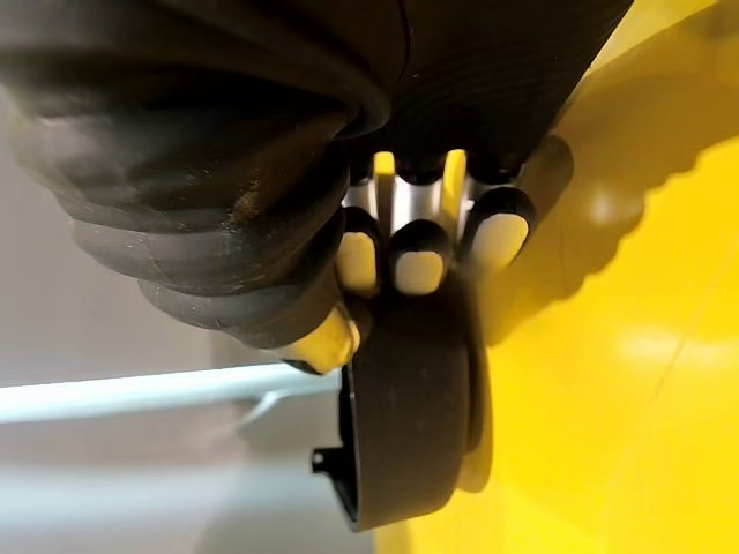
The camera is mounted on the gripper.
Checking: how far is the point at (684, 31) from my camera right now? The estimated depth of the point at (684, 31) from the camera is 9.8 cm.
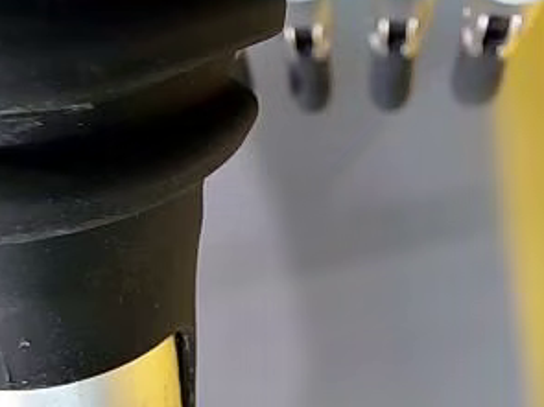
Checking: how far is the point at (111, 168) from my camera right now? The estimated depth of the point at (111, 168) from the camera is 6.3 cm.
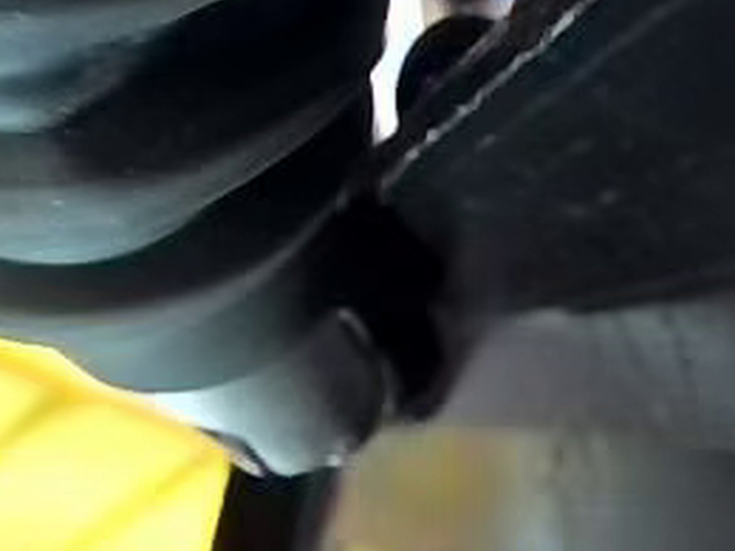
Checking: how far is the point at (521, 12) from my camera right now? The estimated depth of the point at (521, 12) from the camera is 6.4 cm.
